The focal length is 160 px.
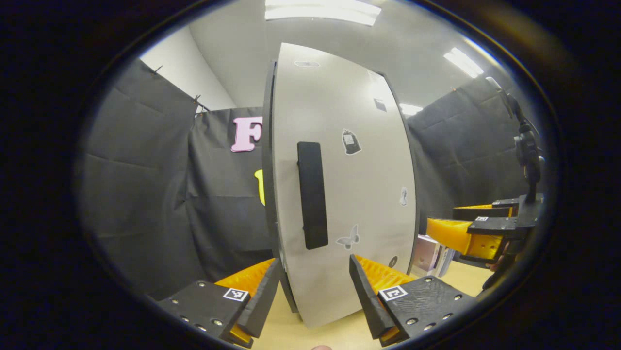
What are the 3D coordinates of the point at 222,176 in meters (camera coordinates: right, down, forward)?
(-0.546, -0.005, 0.864)

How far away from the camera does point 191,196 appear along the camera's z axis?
75.3 centimetres

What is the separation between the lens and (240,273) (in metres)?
0.09

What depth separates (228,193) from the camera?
84.8cm

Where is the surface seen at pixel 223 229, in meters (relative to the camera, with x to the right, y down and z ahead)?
(-0.516, 0.353, 0.774)

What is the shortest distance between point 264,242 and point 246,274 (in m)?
0.84

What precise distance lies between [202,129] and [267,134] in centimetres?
96.6

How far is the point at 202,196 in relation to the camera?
0.78 metres

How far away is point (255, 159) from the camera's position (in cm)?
97.1

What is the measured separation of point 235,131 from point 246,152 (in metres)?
0.21

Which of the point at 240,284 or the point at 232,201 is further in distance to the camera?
the point at 232,201

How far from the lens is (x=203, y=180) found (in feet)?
2.66

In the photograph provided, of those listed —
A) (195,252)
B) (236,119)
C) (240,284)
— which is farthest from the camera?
(236,119)

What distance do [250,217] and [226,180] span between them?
298mm

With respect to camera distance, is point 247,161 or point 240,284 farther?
point 247,161

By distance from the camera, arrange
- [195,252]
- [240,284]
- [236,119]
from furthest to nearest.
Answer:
[236,119]
[195,252]
[240,284]

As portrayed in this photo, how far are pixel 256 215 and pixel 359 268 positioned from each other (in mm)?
857

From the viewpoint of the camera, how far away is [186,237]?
62.4cm

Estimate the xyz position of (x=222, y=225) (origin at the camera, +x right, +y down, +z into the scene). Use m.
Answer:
(-0.518, 0.323, 0.780)

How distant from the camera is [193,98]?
78.9 centimetres

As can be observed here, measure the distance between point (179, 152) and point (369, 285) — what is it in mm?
1096

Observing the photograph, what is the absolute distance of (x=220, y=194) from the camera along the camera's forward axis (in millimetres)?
830
